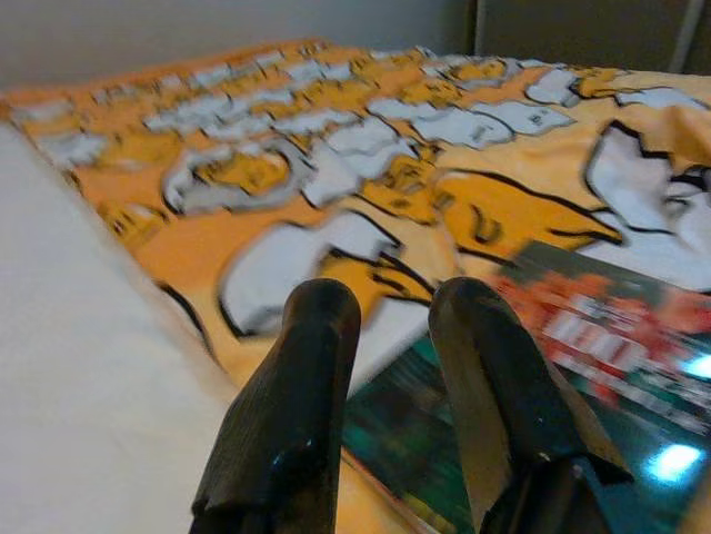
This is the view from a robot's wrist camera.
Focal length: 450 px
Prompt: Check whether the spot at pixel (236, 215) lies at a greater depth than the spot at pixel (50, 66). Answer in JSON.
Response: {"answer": false}

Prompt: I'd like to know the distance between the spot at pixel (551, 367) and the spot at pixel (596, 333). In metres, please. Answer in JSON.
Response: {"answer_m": 0.196}

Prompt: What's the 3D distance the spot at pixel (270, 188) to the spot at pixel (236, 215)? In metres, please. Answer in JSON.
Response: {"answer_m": 0.057}

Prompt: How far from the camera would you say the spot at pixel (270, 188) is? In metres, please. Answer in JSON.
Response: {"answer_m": 0.443}

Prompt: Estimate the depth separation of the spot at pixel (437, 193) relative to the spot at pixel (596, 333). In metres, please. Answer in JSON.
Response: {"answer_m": 0.141}

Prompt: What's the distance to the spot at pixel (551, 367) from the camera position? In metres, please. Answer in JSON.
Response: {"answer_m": 0.072}

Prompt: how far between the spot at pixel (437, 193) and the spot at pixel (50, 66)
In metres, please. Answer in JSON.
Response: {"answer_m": 0.884}

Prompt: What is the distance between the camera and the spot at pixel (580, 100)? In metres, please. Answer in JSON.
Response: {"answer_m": 0.598}

